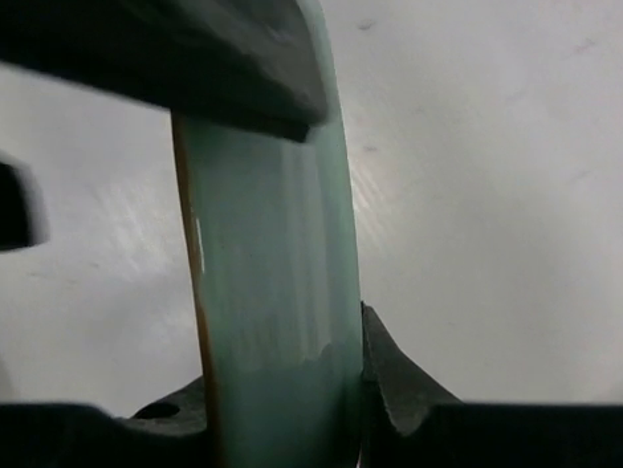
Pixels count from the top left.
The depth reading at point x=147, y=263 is 32.0 centimeters.
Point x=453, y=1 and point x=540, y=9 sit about 5.7 centimeters from each other.
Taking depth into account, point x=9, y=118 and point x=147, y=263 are 12.1 centimeters apart.
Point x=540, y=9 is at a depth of 33.0 centimeters.
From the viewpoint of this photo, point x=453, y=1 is 33.2 centimeters away.
